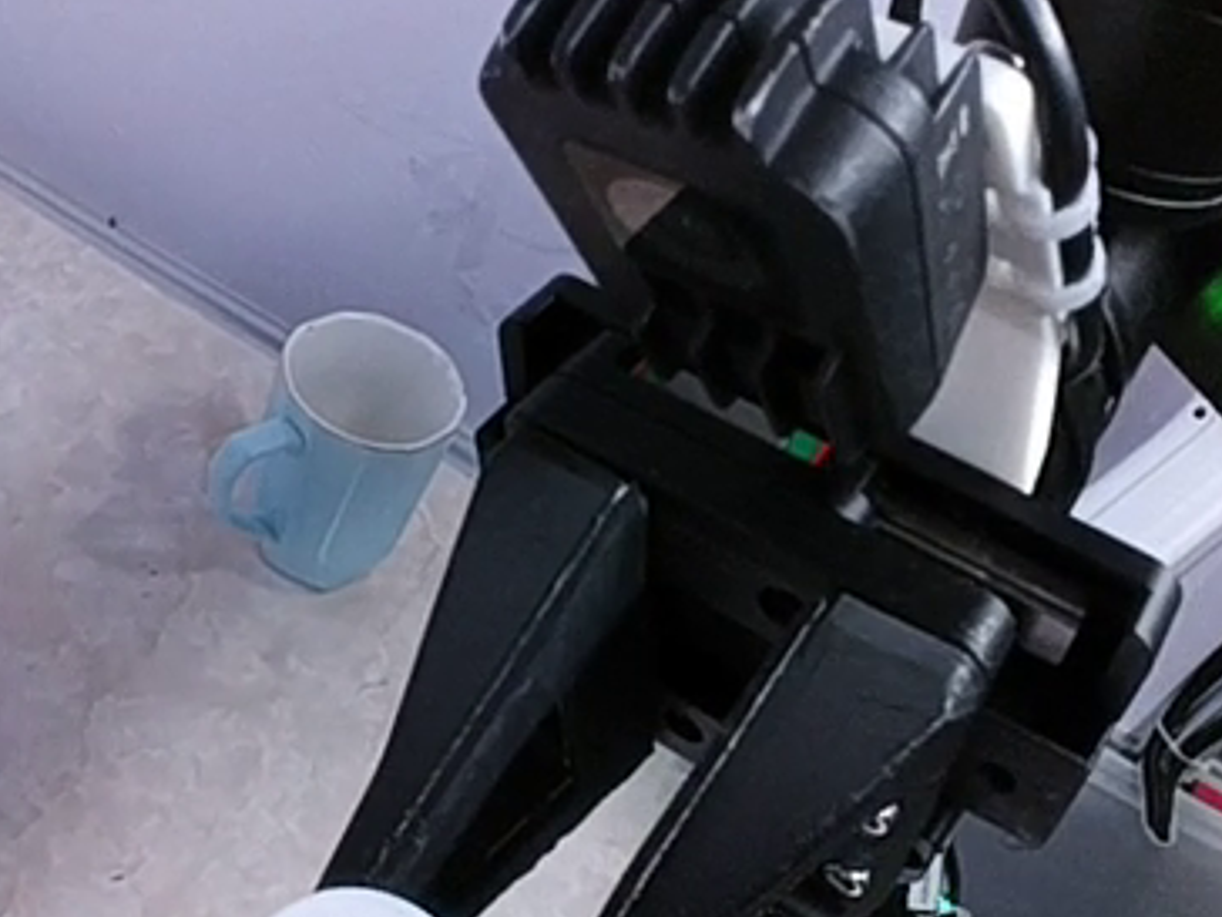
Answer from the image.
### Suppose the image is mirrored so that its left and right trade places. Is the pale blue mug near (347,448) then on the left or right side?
right

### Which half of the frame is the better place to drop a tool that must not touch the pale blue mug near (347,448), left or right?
right

